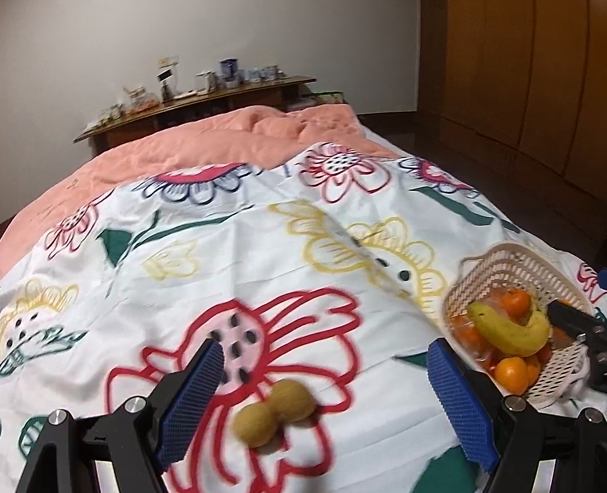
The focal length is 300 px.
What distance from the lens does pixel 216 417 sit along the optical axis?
6.66 inches

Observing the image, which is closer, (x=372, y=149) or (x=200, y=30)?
(x=372, y=149)

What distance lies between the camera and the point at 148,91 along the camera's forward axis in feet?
7.128

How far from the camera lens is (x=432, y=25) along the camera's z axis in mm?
2369

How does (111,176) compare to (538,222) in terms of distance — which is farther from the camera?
(538,222)

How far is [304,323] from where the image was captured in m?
0.223

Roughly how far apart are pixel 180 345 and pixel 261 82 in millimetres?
2579

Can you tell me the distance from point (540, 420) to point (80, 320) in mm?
390

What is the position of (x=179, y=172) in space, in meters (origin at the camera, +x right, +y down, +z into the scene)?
(-0.221, -0.133, 0.502)

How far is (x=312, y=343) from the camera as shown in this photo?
0.684ft

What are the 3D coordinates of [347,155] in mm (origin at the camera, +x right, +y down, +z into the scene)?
(87, -184, 586)

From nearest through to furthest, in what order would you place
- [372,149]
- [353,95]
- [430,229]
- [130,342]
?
[130,342], [430,229], [372,149], [353,95]

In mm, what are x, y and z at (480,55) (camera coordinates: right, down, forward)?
(1157, -1326, 1492)

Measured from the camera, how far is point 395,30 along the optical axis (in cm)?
254.6

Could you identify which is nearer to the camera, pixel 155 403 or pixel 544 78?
pixel 155 403

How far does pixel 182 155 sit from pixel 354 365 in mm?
803

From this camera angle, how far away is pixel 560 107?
3.575ft

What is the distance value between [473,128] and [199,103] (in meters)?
2.091

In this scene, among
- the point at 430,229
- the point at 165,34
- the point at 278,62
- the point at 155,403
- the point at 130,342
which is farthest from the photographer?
the point at 278,62

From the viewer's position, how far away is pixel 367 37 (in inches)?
99.45

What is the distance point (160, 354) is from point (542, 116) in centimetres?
200.9

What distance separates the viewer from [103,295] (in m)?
0.302

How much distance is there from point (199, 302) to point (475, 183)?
2.209 m
